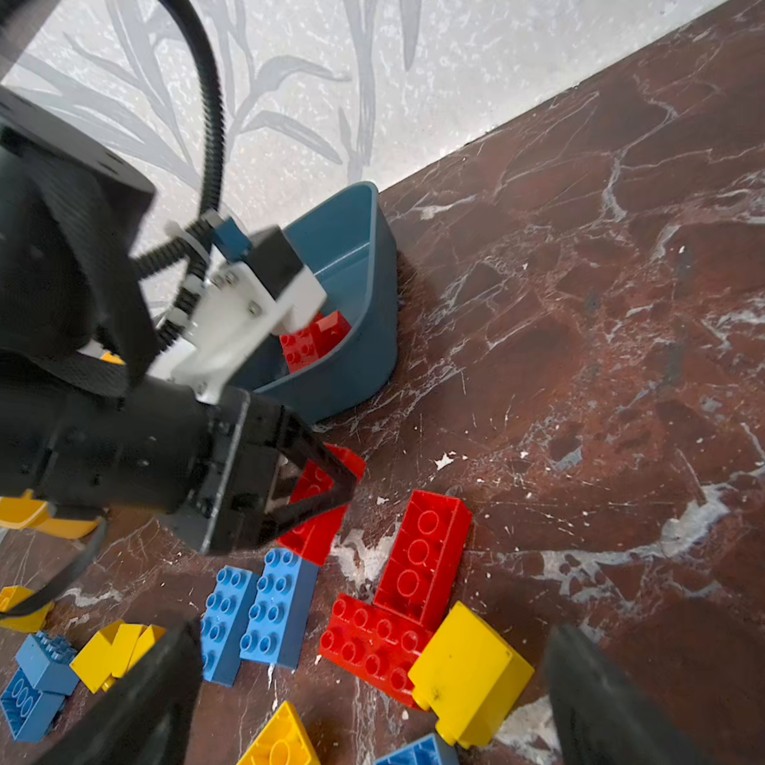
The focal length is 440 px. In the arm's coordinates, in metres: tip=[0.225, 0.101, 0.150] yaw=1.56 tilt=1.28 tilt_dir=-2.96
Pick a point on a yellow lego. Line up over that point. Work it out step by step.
Yellow lego: pixel (467, 675)
Spot straight below the gripper: (550, 734)
Gap right in the picture ≈ -0.020 m
Gap up in the picture ≈ 0.017 m
Picture right, in the arm's axes = (cos(yaw), sin(yaw)) = (cos(1.56), sin(1.56)) = (0.011, 1.000)
Picture up, in the arm's axes = (-sin(yaw), cos(yaw)) = (-1.000, 0.011)
Move = gap right · picture right + gap up · picture up = -0.020 · (0.011, 1.000) + 0.017 · (-1.000, 0.011) = (-0.017, -0.020) m
Target = tip + move = (0.225, 0.101) + (-0.017, -0.020) = (0.208, 0.081) m
Distance to move = √((-0.017)² + (-0.020)²) = 0.026 m
Lined up already (within 0.02 m)? 0.026 ≥ 0.02, so no
